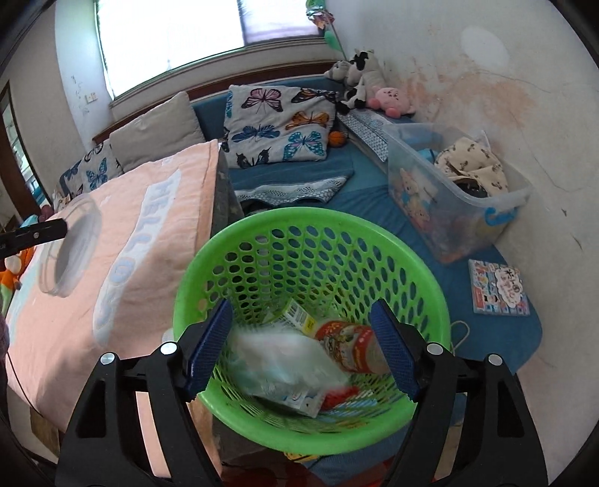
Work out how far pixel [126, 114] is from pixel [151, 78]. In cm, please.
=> 40.0 centimeters
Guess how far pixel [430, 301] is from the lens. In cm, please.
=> 21.9 centimeters
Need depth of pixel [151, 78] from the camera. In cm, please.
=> 133.2 centimeters
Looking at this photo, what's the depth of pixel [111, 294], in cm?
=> 23.7 centimeters
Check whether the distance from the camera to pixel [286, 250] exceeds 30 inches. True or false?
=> False
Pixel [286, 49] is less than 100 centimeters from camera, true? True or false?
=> False
